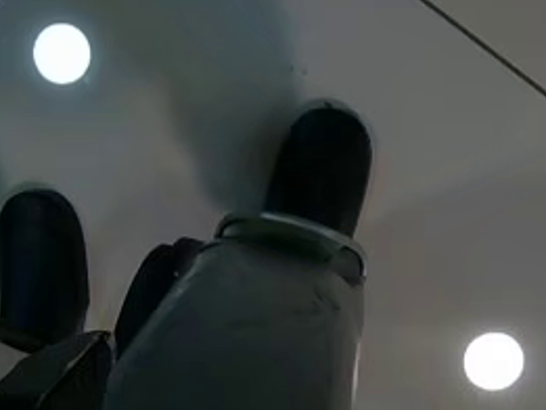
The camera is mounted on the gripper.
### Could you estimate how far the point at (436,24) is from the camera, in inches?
23.3

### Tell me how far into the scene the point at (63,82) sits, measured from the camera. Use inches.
24.7

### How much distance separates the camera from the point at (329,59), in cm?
60.1

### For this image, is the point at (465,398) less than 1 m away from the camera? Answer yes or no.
yes

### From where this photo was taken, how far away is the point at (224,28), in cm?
60.6

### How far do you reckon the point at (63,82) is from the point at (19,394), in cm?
56.3

